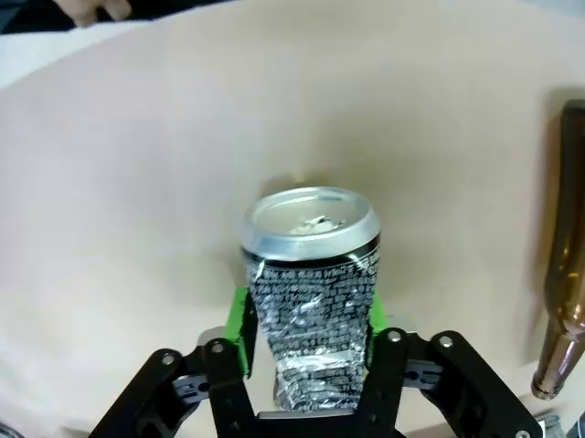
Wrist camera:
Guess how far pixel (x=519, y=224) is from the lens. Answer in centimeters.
Looks like 12.6 centimeters.
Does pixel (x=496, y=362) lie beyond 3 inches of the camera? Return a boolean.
True
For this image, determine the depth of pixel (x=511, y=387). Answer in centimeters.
It's roughly 16.4 centimeters from the lens.
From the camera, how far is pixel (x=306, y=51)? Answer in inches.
I'd estimate 4.3 inches.
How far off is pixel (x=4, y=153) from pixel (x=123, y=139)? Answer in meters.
Best guess: 0.086 meters.
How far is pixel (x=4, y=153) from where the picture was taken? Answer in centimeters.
Looks like 13.1 centimeters.
